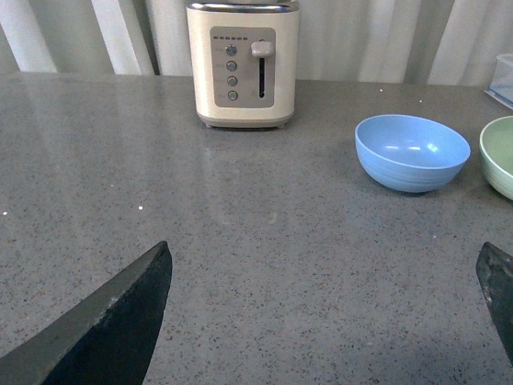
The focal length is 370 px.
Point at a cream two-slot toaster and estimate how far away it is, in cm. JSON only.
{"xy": [243, 23], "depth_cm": 46.1}
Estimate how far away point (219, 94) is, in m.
0.510
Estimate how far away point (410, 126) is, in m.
0.499
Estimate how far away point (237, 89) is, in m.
0.508
